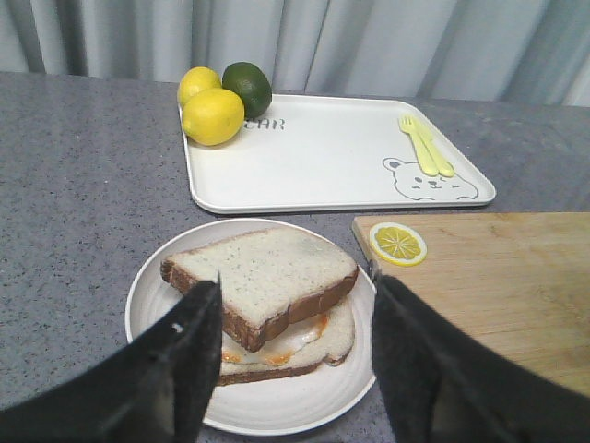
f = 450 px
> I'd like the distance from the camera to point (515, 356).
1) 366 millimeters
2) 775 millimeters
1) 366 millimeters
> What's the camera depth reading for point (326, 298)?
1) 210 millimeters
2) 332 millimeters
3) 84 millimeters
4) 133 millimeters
2) 332 millimeters
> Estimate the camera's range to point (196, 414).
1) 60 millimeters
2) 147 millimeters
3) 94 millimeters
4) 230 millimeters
3) 94 millimeters
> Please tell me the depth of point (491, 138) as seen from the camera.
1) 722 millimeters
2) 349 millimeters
1) 722 millimeters
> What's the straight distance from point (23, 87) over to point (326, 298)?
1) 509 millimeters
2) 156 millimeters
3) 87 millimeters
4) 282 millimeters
1) 509 millimeters
